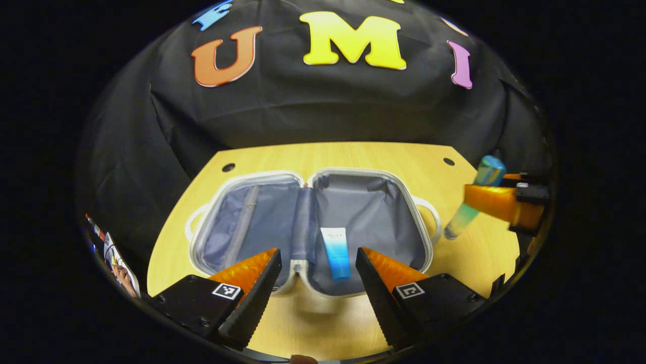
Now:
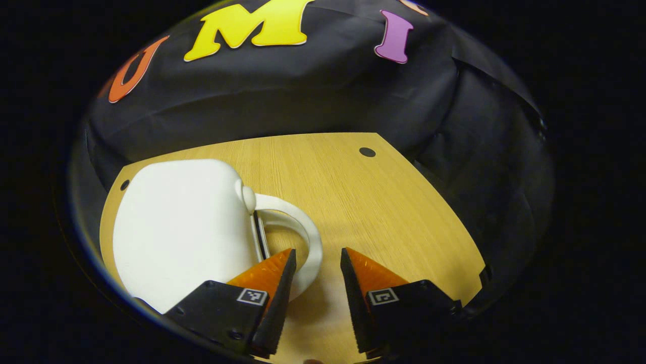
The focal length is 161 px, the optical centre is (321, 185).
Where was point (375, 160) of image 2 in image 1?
[454, 168]
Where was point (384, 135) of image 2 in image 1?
[458, 149]
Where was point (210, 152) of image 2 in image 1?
[327, 150]
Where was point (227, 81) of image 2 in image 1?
[348, 91]
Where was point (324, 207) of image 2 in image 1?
[431, 197]
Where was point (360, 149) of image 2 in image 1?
[444, 159]
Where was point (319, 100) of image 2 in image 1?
[416, 116]
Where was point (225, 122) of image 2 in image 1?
[342, 125]
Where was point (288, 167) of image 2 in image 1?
[401, 168]
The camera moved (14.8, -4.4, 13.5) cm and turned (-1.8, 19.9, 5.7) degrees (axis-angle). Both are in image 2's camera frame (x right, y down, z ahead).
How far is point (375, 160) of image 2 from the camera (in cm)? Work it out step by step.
Same point in image 1: (454, 168)
Lens distortion: too large to triangulate
Depth by eye ≈ 44.0 cm
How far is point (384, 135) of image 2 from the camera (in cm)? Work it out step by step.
Same point in image 1: (458, 149)
Lens distortion: too large to triangulate
Depth by eye ≈ 61.8 cm
